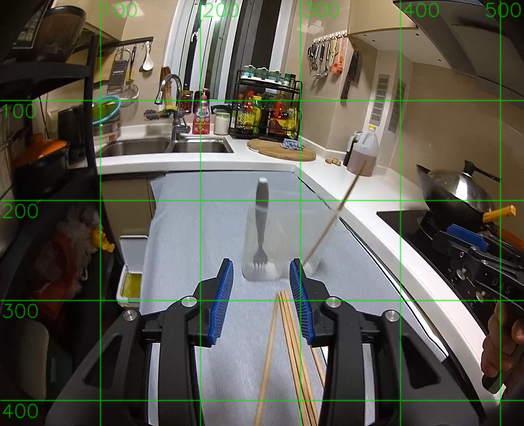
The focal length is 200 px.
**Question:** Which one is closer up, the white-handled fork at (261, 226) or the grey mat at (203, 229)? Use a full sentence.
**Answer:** Of the white-handled fork at (261, 226) and the grey mat at (203, 229), the camera is closer to the white-handled fork.

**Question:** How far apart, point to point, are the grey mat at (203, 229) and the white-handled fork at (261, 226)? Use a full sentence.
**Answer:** Going straight from the grey mat at (203, 229) to the white-handled fork at (261, 226) covers 206 millimeters.

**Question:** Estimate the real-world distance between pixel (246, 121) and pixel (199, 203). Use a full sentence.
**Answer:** As the crow flies, pixel (246, 121) to pixel (199, 203) is 713 millimeters.

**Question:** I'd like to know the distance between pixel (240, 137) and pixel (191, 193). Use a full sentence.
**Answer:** Pixel (240, 137) and pixel (191, 193) sit about 643 millimeters from each other.

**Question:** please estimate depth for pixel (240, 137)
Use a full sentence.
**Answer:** By my estimate, pixel (240, 137) is 1097 millimeters from the camera.

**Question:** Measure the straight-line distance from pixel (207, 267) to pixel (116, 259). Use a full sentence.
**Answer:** Taking depth into account, pixel (207, 267) and pixel (116, 259) are 691 millimeters apart.

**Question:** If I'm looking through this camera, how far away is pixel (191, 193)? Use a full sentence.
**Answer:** Looking through the camera, pixel (191, 193) is about 582 millimeters away.

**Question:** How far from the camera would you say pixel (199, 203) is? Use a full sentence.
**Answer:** The photo places pixel (199, 203) at a depth of 539 millimeters.

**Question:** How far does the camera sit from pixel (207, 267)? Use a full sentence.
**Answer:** The scene depth at pixel (207, 267) is 357 millimeters.

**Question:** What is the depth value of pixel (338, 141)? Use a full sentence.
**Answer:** Pixel (338, 141) appears at a camera distance of 942 millimeters.

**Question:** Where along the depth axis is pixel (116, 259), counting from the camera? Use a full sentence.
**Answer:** Seen from the camera, pixel (116, 259) lies at a depth of 733 millimeters.

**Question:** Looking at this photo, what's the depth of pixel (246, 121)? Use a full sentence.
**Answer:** Seen from the camera, pixel (246, 121) lies at a depth of 1052 millimeters.

